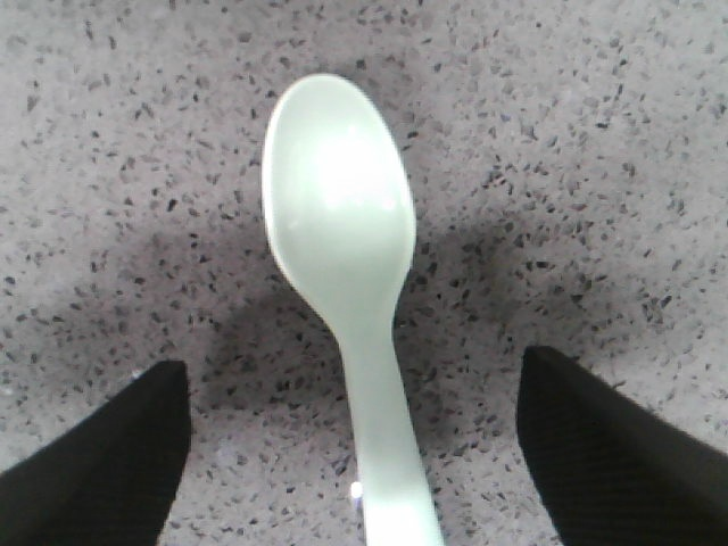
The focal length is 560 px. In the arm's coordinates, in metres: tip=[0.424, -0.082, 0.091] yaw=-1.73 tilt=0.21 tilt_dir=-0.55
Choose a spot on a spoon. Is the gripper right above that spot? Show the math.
Spoon: pixel (341, 226)
Going straight down, the gripper lands at: (344, 364)
Error right in the picture ≈ 0.000 m
Error up in the picture ≈ 0.033 m
Picture right, in the arm's axes = (cos(yaw), sin(yaw)) = (cos(-1.73), sin(-1.73)) = (-0.159, -0.987)
Picture up, in the arm's axes = (-sin(yaw), cos(yaw)) = (0.987, -0.159)
Move = error right × picture right + error up × picture up = 0.000 × (-0.159, -0.987) + 0.033 × (0.987, -0.159) = (0.033, -0.005) m
Goal = tip + move = (0.424, -0.082) + (0.033, -0.005) = (0.457, -0.087) m
Length of the move = √(0.033² + (-0.005)²) = 0.033 m
Lined up (within 0.02 m)? 0.033 ≥ 0.02, so no
